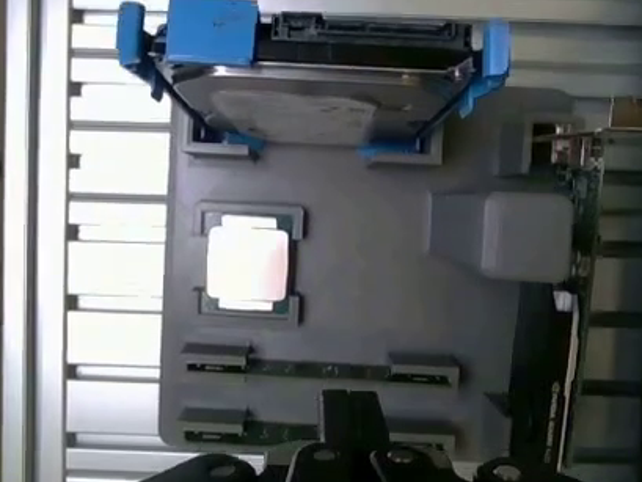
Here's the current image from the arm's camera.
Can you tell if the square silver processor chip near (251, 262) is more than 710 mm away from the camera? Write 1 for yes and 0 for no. 0
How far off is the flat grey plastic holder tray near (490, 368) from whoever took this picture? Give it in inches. The range from the camera to the flat grey plastic holder tray near (490, 368) is 13.4 in.
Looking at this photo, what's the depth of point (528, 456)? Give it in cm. The estimated depth of point (528, 456) from the camera is 28.6 cm.
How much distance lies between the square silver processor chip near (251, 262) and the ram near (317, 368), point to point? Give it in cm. Taking depth into account, the square silver processor chip near (251, 262) and the ram near (317, 368) are 6.9 cm apart.
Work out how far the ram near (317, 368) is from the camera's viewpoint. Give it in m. The distance between the lens and the ram near (317, 368) is 0.338 m.
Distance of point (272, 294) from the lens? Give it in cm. From the lens, point (272, 294) is about 32.4 cm away.
